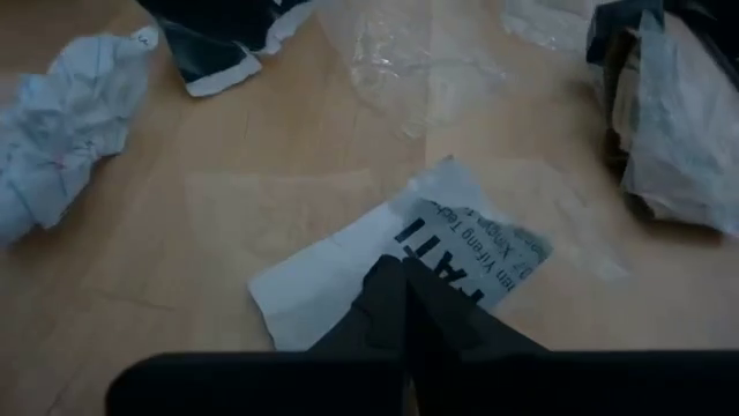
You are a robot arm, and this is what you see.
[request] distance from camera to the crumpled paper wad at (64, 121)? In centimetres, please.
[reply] 9.1 centimetres
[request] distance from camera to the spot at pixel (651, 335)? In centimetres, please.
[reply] 13.1 centimetres
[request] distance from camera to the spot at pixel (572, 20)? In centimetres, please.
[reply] 27.2 centimetres
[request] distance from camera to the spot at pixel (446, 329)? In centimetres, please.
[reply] 6.6 centimetres
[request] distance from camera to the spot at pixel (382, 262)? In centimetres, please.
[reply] 11.0 centimetres
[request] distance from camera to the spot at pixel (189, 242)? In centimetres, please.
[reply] 10.3 centimetres
